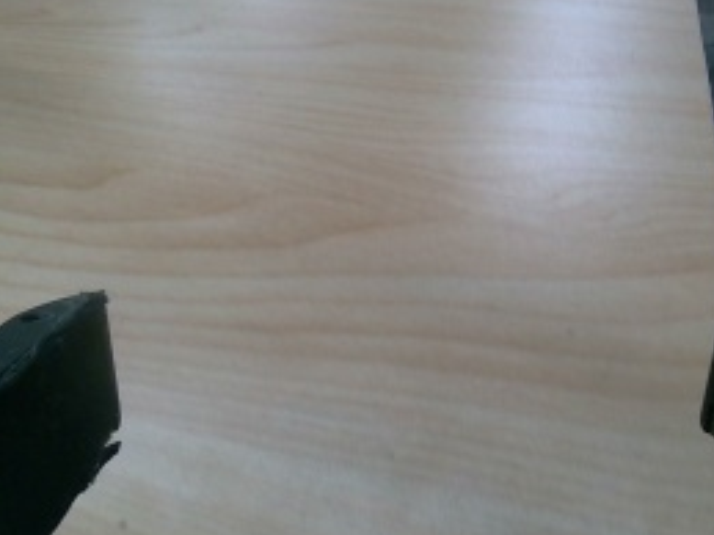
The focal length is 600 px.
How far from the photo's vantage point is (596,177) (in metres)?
0.20

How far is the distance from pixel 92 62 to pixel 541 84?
188mm

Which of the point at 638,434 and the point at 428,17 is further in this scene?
the point at 428,17

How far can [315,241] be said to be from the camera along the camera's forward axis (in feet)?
0.61

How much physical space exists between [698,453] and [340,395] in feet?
0.28

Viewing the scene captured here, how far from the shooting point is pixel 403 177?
20.2 cm

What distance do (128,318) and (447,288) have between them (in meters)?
0.09

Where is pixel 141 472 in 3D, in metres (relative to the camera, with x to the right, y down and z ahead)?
(-0.051, 0.048, 0.140)

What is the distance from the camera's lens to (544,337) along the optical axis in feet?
0.52

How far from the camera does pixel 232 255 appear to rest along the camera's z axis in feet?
0.60

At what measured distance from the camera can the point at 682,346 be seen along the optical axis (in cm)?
15.6

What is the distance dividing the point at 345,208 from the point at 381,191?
0.01 metres

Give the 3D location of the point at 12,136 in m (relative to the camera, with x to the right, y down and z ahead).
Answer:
(-0.130, -0.049, 0.227)

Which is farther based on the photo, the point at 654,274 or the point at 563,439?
the point at 654,274

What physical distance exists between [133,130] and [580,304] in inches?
6.67

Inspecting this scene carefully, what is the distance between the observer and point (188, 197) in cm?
20.1

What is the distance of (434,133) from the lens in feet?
0.71

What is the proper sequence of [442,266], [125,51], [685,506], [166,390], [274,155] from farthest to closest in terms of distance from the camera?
1. [125,51]
2. [274,155]
3. [442,266]
4. [166,390]
5. [685,506]

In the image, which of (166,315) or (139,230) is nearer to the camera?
(166,315)

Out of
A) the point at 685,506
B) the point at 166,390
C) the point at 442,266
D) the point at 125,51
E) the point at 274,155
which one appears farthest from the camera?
the point at 125,51

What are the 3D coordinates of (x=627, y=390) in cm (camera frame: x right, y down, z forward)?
(6.8, 3.1, 14.9)

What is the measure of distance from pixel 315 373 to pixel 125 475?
51 mm

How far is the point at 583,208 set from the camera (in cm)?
19.0
